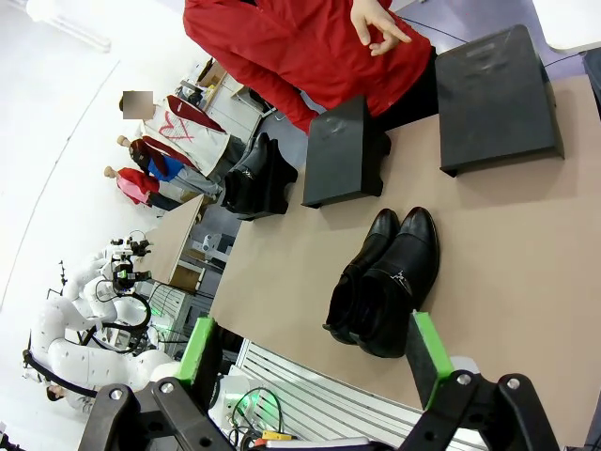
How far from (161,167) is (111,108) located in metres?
1.62

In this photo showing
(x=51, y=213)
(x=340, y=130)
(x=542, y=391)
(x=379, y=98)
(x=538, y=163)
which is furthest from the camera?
(x=51, y=213)

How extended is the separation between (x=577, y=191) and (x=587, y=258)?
0.11 metres

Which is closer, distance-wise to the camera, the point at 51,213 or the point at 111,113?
the point at 51,213

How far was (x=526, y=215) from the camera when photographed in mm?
443

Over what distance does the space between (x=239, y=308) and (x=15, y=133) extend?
5.00 m

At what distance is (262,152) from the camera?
1.04 metres

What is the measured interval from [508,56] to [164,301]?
2.40 meters

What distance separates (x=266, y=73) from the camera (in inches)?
34.96

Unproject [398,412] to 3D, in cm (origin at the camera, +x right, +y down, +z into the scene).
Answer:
(20.0, 37.2, 61.3)

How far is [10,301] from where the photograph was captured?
3.26m

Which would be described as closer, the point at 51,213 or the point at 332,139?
the point at 332,139

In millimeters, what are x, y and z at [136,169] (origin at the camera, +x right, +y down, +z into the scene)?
(-2549, -967, 4794)

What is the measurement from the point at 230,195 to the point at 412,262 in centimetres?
68.2

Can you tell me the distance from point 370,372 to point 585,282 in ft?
1.26

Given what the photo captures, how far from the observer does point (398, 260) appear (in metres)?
0.53

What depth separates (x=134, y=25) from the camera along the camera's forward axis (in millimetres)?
4288

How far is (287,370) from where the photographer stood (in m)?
0.94

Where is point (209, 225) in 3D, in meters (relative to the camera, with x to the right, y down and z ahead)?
(-1.272, -0.098, 4.624)

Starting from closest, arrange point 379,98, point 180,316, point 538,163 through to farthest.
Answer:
point 538,163 < point 379,98 < point 180,316

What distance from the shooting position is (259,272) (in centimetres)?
103.8

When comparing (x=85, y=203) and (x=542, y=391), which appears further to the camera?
(x=85, y=203)

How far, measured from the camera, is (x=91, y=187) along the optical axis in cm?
434.7
